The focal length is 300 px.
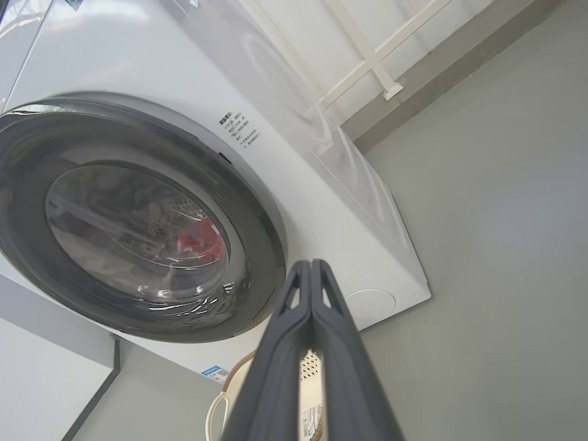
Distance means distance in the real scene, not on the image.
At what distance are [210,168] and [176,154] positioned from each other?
3.8 centimetres

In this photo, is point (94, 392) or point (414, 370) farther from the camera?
point (94, 392)

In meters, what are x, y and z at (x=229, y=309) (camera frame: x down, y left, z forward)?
(0.147, 0.106, 0.500)

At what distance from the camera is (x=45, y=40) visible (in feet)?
1.012

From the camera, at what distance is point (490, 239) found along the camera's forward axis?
1.765 ft

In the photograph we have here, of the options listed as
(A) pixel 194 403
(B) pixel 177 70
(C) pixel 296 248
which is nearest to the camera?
(B) pixel 177 70

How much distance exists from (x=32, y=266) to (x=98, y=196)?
0.155 metres

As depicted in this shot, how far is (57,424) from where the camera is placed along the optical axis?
4.853 ft

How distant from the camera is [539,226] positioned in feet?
1.592

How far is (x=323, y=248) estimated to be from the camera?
18.33 inches

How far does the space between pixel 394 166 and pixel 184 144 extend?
73.6 centimetres

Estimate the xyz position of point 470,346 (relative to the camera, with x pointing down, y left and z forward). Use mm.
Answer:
(192, -266, 447)

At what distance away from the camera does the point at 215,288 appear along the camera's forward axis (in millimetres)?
524

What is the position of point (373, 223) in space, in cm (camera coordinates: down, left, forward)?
(0.5, -12.4, 46.9)

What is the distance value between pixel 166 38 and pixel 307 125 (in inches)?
9.23

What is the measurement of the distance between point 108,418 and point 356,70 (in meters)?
1.740

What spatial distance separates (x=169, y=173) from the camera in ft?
1.149

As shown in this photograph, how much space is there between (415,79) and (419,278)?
0.798 m

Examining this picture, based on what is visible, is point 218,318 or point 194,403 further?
point 194,403

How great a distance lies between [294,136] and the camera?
15.72 inches

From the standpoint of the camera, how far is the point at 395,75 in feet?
3.596

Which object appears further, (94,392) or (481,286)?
(94,392)

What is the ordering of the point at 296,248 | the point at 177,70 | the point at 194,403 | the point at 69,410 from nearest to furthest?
1. the point at 177,70
2. the point at 296,248
3. the point at 194,403
4. the point at 69,410
